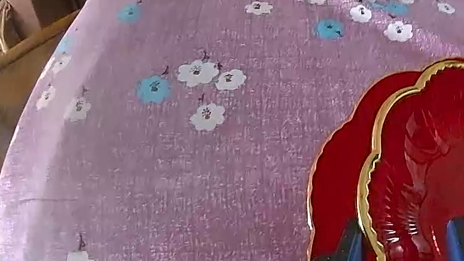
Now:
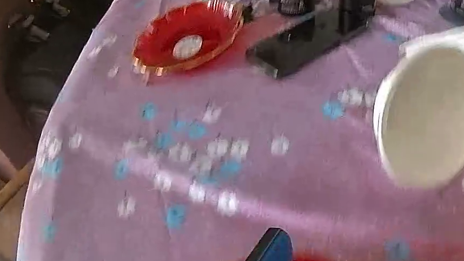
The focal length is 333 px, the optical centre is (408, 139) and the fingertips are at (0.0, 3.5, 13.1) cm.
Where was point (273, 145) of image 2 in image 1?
[439, 5]
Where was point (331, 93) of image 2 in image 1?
out of view
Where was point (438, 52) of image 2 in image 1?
out of view
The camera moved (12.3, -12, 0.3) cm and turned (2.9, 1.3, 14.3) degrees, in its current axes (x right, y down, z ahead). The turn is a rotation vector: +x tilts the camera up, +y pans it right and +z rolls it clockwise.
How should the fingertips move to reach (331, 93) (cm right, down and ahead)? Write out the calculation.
Same point in image 1: out of view, so can't triangulate
Estimated depth: about 35.8 cm
Right of the camera: about -8.5 cm
Down from the camera: about -5.1 cm
Offset = (right, down, depth) - fingertips = (-8.5, -5.1, 35.8) - (0.0, 3.5, 13.1) = (-8.5, -8.6, 22.7) cm
Is that point where the fingertips would close? no
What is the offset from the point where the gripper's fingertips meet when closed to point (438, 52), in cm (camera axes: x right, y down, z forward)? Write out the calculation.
Same point in image 1: out of view, so can't triangulate
Estimated depth: about 26.5 cm
Right of the camera: about 2.4 cm
Down from the camera: about -7.1 cm
Offset = (right, down, depth) - fingertips = (2.4, -7.1, 26.5) - (0.0, 3.5, 13.1) = (2.4, -10.6, 13.4) cm
Is that point where the fingertips would close? no
